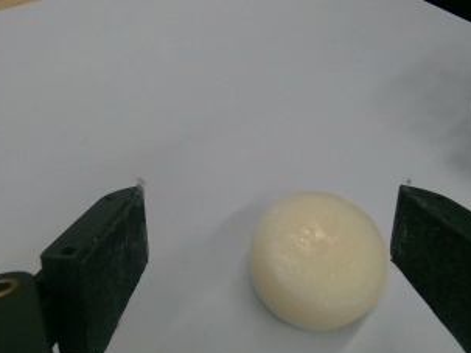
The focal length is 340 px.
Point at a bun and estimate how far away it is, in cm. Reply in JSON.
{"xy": [319, 258], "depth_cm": 15.4}
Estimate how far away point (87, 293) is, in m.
0.066
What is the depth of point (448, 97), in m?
0.291
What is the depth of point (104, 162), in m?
0.218
